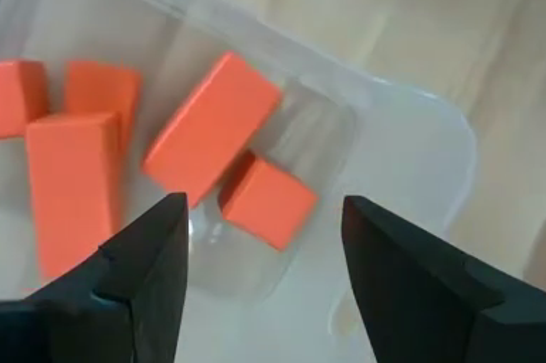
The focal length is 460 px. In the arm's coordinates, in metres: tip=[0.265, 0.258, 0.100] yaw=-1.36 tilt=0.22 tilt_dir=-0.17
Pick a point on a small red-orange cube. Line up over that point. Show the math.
Small red-orange cube: pixel (267, 203)
Where the gripper would land: (245, 155)
Offset right in the picture ≈ 0.010 m
Offset up in the picture ≈ -0.022 m
Picture right, in the arm's axes = (cos(yaw), sin(yaw)) = (cos(-1.36), sin(-1.36)) = (0.209, -0.978)
Picture up, in the arm's axes = (-sin(yaw), cos(yaw)) = (0.978, 0.209)
Move = offset right × picture right + offset up × picture up = 0.010 × (0.209, -0.978) + (-0.022) × (0.978, 0.209) = (-0.019, -0.014) m
New position = tip + move = (0.265, 0.258) + (-0.019, -0.014) = (0.246, 0.244) m
Distance to move = √((-0.019)² + (-0.014)²) = 0.024 m
Lined up before moving (within 0.02 m)? 0.024 ≥ 0.02, so no
